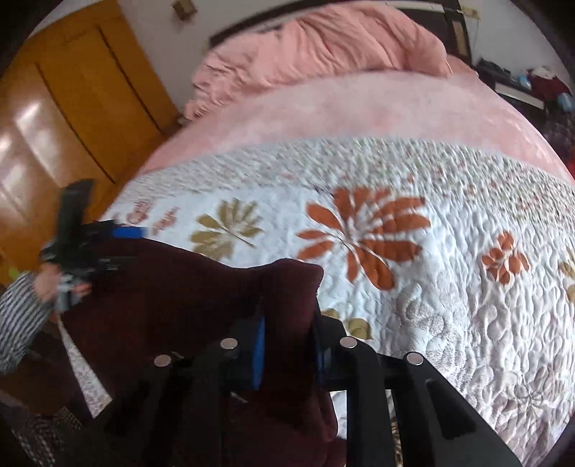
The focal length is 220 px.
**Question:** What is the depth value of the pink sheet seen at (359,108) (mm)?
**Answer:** Around 486 mm

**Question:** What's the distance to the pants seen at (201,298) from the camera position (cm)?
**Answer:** Around 16.3 cm

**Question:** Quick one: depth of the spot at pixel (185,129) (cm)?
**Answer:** Around 101.9 cm

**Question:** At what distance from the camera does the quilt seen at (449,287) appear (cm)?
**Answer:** Around 16.9 cm

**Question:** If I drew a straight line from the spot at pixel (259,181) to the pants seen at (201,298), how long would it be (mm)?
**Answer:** Around 281 mm

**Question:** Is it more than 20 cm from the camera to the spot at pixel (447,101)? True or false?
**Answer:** True

